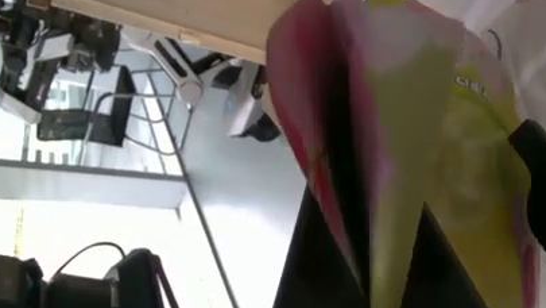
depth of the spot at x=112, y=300 49.4 centimetres from the camera.
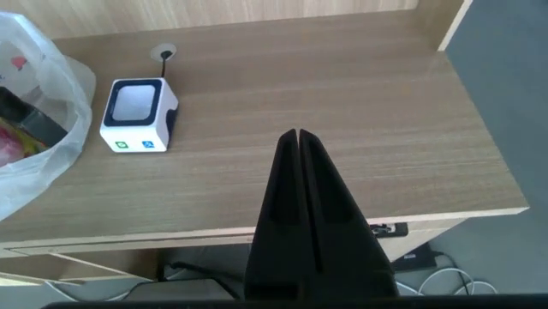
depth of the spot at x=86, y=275 103.6 centimetres from the camera.
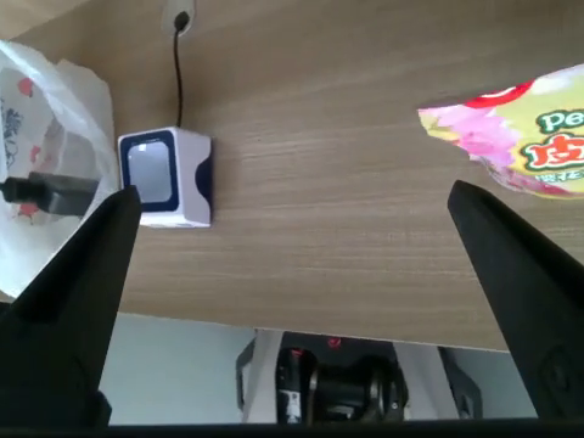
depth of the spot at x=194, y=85 48.7 centimetres from the camera.
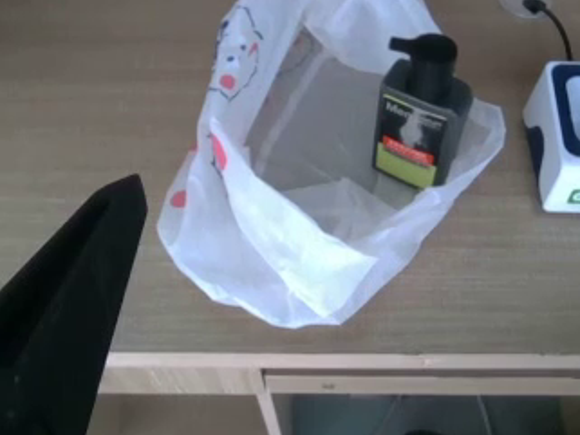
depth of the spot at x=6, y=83 57.4 centimetres from the camera.
